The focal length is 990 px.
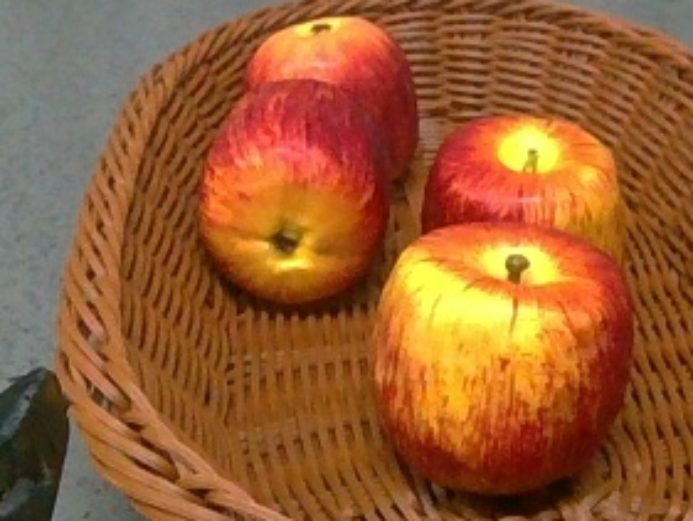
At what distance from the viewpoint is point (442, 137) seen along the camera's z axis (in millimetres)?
450

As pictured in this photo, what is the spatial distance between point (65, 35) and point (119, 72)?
68mm

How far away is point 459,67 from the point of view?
453mm

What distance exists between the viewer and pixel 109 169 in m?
0.317

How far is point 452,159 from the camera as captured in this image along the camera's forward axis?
12.65 inches

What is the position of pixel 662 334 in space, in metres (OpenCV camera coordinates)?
(0.108, 0.025, 0.337)

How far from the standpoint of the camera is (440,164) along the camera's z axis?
32.5 centimetres

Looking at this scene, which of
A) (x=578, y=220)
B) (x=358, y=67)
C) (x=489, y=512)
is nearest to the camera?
(x=489, y=512)

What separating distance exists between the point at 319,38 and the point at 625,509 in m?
0.202

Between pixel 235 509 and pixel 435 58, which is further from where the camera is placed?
pixel 435 58

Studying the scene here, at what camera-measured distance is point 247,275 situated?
330 mm

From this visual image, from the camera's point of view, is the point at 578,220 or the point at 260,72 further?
the point at 260,72

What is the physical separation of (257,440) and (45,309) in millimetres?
114

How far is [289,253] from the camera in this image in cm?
32.3

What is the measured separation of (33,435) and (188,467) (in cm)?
11.5

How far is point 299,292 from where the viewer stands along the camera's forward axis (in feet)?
1.092

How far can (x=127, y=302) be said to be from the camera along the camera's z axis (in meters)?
0.268

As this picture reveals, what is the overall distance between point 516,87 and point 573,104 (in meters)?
0.028

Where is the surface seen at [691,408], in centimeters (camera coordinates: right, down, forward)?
(10.7, 4.5, 30.5)

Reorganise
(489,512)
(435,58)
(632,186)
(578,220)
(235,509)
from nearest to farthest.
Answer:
(235,509) < (489,512) < (578,220) < (632,186) < (435,58)

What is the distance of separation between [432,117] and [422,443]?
0.786 ft

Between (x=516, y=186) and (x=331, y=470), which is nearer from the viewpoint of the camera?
(x=331, y=470)

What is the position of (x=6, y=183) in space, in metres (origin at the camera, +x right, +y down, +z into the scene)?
(-0.148, -0.034, 0.432)
